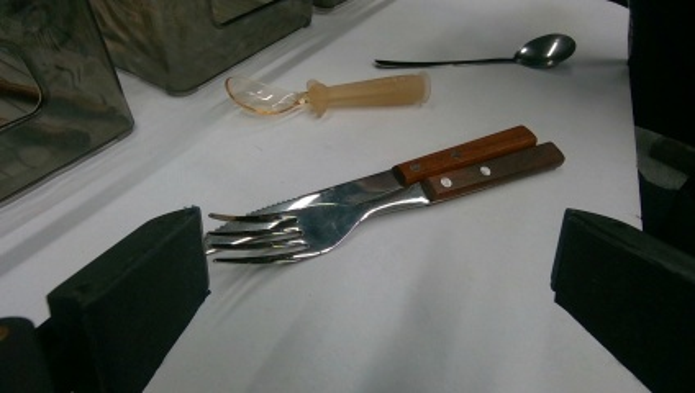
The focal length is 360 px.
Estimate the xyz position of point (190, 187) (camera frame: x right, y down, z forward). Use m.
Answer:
(-0.076, -0.005, 0.172)

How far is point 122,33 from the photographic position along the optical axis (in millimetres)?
202

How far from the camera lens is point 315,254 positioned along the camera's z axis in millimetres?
155

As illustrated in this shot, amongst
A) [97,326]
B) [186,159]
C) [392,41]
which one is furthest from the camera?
[392,41]

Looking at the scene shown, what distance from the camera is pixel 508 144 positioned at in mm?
206

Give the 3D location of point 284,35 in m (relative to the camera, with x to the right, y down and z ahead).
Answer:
(-0.049, -0.127, 0.277)

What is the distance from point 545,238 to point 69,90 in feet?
0.768

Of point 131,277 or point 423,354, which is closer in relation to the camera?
point 131,277

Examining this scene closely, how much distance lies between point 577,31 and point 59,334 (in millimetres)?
463

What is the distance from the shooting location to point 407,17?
0.338 meters

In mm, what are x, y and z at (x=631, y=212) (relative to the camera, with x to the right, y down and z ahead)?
(160, 9, 199)

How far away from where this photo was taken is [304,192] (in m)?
0.179

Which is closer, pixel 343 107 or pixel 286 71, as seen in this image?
pixel 343 107

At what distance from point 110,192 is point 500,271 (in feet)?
0.603

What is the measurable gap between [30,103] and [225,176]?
82 mm

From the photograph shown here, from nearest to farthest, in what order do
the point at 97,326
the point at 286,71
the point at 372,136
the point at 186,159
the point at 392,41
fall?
the point at 97,326 → the point at 186,159 → the point at 372,136 → the point at 286,71 → the point at 392,41

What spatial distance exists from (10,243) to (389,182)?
16.3 cm

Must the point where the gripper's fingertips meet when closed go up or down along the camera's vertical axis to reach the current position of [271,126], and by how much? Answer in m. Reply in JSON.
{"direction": "up", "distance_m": 0.049}

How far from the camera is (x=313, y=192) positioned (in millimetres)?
175

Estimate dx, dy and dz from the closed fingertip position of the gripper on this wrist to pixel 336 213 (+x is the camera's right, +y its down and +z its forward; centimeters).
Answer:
(-1.5, 0.0, 5.4)

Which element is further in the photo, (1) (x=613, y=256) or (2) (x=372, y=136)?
(2) (x=372, y=136)

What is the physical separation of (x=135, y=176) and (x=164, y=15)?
8.7 centimetres

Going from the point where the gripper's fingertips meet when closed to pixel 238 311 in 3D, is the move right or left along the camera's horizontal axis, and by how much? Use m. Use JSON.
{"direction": "left", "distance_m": 0.051}

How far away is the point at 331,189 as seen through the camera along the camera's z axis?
176 millimetres

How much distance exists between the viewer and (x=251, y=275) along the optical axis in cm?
14.6

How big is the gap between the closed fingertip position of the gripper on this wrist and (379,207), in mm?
60

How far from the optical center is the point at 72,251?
0.467ft
